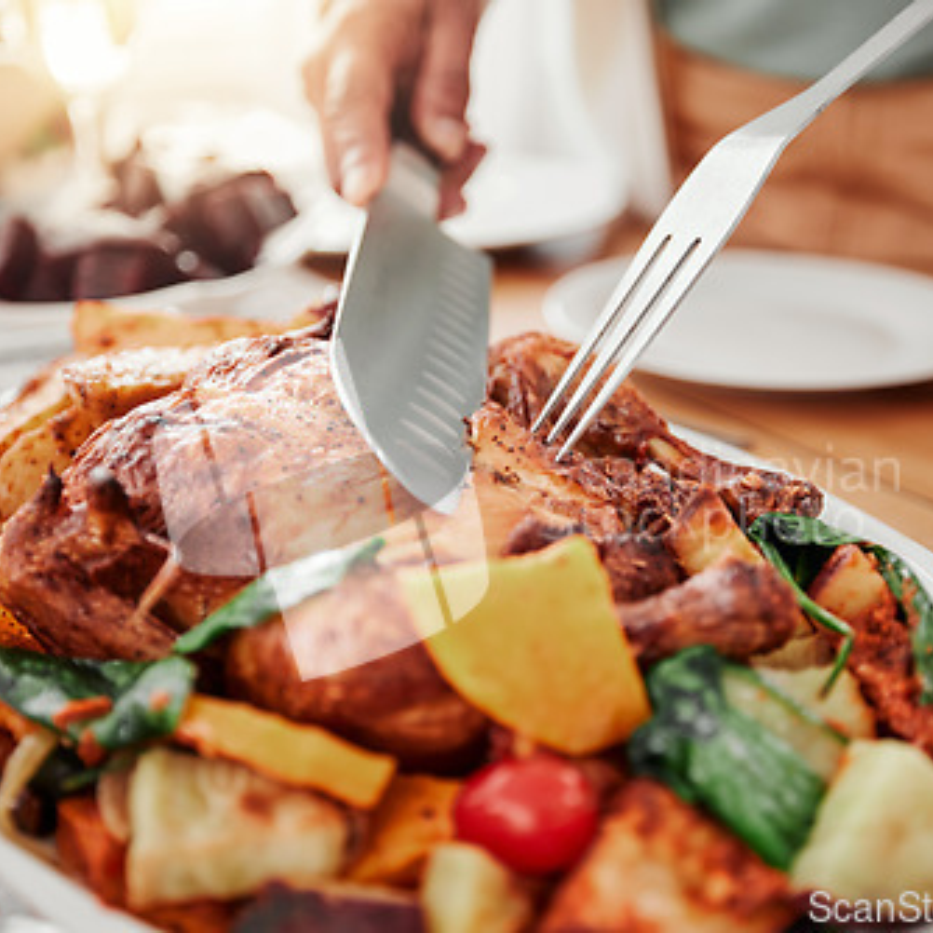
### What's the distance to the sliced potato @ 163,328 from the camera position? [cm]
59.1 centimeters

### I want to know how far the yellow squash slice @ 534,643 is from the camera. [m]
0.385 meters

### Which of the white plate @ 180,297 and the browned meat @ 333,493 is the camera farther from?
The white plate

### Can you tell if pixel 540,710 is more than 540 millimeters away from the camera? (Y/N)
N

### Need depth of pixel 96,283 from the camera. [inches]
32.7 inches

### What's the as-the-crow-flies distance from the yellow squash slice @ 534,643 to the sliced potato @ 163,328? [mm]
264 millimeters

